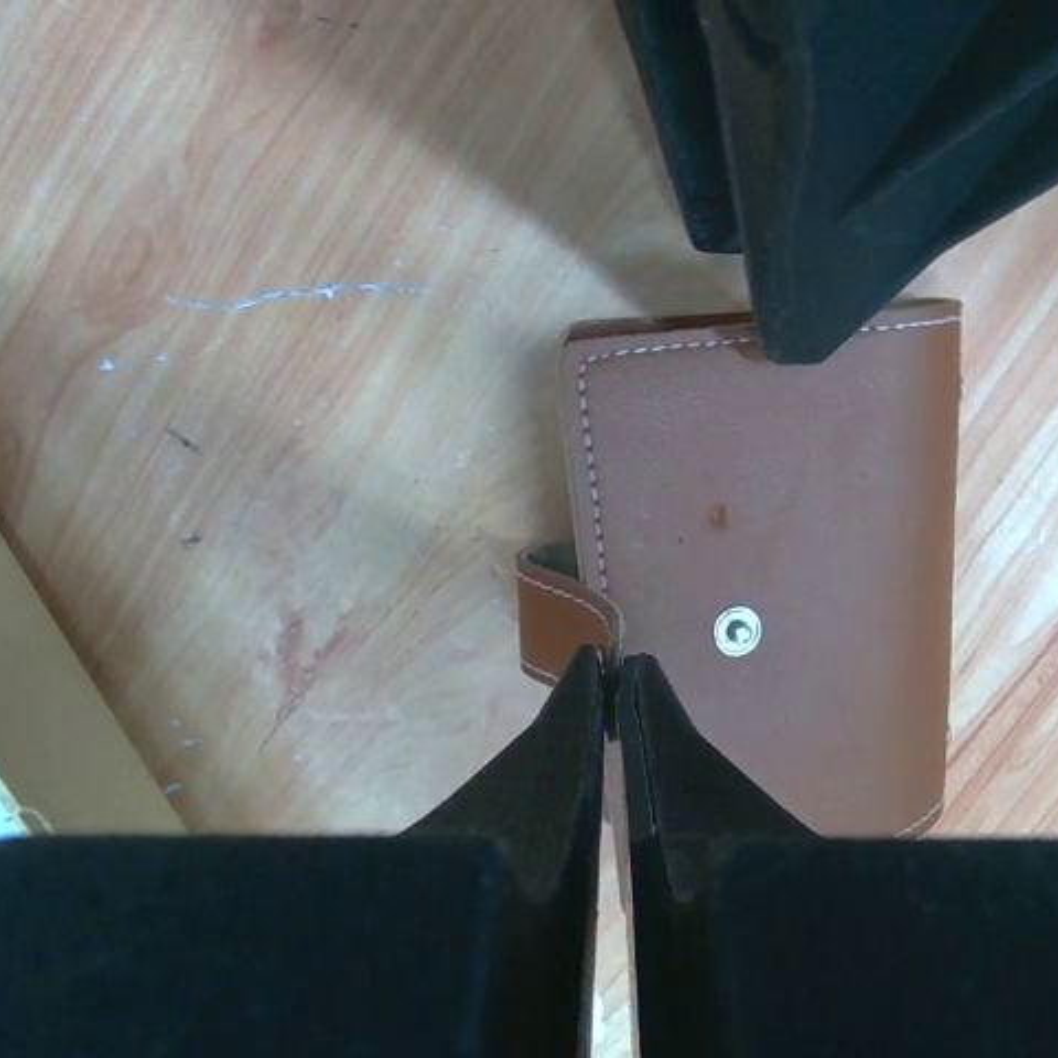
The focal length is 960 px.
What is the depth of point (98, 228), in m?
0.157
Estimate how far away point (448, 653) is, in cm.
18.9
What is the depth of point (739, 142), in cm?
10.8
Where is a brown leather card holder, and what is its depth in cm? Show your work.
Location: (754, 567)
Edges: (521, 557), (951, 570)
Apparent span = √((951 - 521)² + (570 - 557)²) = 430 px
Physical span ≈ 8.2 cm
Distance from the camera = focal length · physical span / apparent span = 960 · 8.2 / 430 = 18.3 cm
